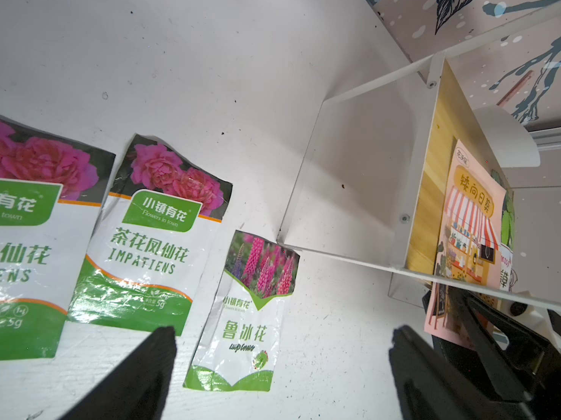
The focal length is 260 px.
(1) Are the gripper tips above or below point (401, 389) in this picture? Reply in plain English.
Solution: The gripper tips appear above point (401, 389) in the picture.
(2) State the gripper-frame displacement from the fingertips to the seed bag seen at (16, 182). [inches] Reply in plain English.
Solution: About 7.2 inches to the left, 0.6 inches up and 3.8 inches forward.
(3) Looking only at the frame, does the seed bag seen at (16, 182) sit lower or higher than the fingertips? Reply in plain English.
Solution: The seed bag seen at (16, 182) is higher in the frame.
